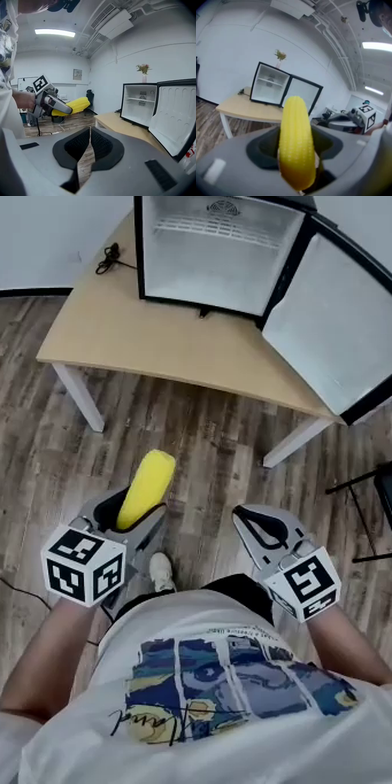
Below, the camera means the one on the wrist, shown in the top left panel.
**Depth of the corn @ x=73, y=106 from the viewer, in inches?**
7.4 in

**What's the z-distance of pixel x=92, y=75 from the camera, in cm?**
274.4 cm

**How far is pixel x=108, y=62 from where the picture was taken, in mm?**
1808 mm

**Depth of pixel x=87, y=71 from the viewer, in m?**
2.876 m

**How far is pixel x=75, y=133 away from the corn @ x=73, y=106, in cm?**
12.4 cm

